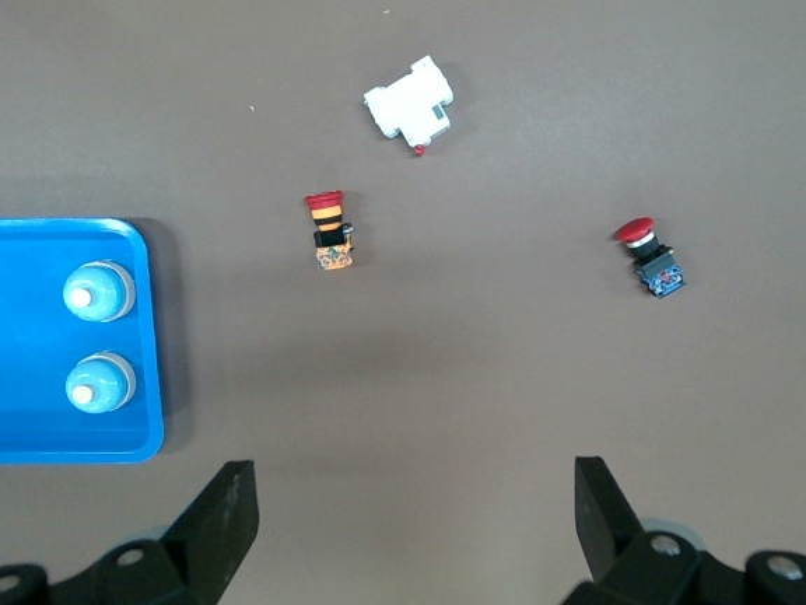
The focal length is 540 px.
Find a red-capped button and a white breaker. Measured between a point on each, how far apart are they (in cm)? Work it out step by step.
Red-capped button: at (648, 254), depth ≈ 54.4 cm
White breaker: at (410, 102), depth ≈ 51.4 cm
Offset across the image ≈ 27.7 cm
Depth offset = 54.4 - 51.4 = 3.0 cm
Distance = √(offset across the image² + depth offset²) = √(27.7² + 3.0²) = 27.9 cm
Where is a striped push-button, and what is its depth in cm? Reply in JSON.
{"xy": [330, 231], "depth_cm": 54.2}
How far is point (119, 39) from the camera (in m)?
0.542
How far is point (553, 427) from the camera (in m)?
0.598
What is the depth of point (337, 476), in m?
0.610
